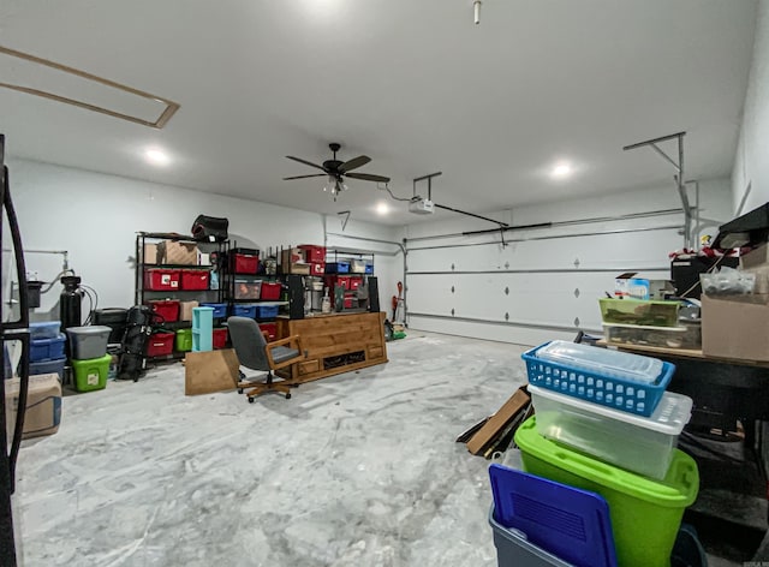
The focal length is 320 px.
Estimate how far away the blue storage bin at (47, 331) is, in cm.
335.5
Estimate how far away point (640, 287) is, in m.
1.815
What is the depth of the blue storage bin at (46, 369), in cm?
325.6
